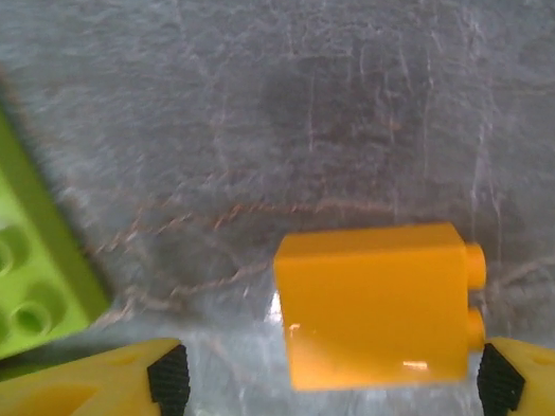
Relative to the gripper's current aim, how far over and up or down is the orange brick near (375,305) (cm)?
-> Right by 0.9 cm / up by 1.7 cm.
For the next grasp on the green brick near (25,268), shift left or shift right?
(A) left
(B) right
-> (A)
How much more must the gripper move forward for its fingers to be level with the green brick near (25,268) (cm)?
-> 0.8 cm.
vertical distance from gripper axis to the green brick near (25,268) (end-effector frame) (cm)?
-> Up by 1.8 cm.
